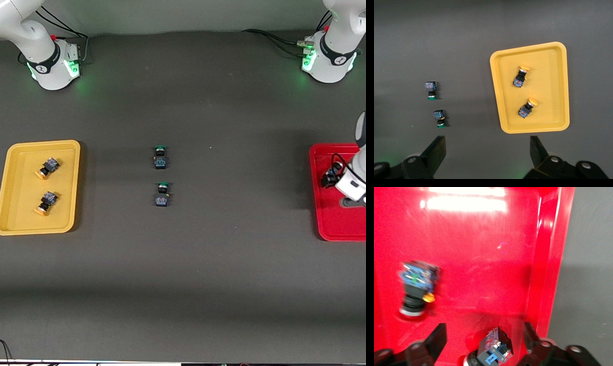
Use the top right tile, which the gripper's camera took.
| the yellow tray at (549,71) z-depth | 52.9 cm |
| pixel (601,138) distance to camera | 56.1 cm |
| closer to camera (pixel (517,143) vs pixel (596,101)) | pixel (596,101) |
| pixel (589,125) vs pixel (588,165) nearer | pixel (588,165) |
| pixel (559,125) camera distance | 55.7 cm |
